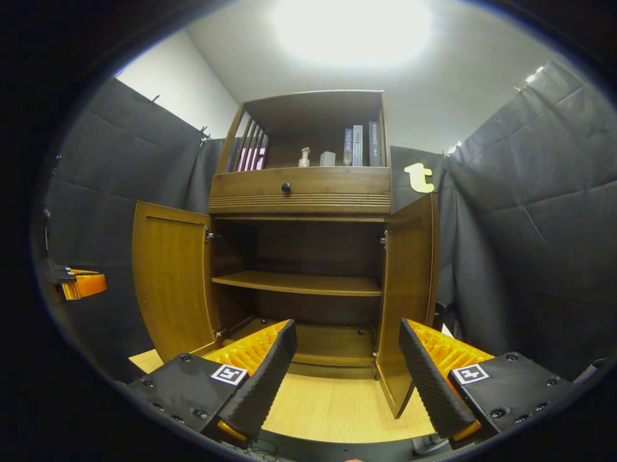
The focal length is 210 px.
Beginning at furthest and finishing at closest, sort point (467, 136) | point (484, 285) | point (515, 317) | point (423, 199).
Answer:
point (467, 136) > point (484, 285) > point (515, 317) > point (423, 199)

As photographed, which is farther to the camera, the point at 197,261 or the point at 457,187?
the point at 457,187

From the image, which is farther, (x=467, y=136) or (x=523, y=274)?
(x=467, y=136)

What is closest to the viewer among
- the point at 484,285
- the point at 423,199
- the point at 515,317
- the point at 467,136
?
the point at 423,199

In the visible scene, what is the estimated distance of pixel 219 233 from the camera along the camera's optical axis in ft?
2.130

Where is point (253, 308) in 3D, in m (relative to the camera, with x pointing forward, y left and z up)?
(0.842, 0.258, -0.386)

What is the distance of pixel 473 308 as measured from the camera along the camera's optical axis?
30.43 inches

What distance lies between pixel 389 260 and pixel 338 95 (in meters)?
0.681

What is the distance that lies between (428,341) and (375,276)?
27.66 inches

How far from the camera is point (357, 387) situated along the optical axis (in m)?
0.452

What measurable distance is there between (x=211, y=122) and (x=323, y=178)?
158.3cm

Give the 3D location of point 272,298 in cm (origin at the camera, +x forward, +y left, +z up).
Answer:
(87.1, 16.9, -33.8)

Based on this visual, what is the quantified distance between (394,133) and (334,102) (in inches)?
40.49

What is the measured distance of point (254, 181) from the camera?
57.5 centimetres

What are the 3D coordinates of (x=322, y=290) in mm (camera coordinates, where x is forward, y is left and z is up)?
(514, -34, -176)

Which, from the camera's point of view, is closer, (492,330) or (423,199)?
(423,199)

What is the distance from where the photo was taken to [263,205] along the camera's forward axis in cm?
55.4

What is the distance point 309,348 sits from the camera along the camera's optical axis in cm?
59.5

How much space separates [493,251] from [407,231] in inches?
31.36

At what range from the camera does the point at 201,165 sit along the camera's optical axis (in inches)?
51.22

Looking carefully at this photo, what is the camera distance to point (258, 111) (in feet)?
2.390

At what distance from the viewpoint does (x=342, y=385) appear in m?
0.469

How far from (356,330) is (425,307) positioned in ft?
2.079
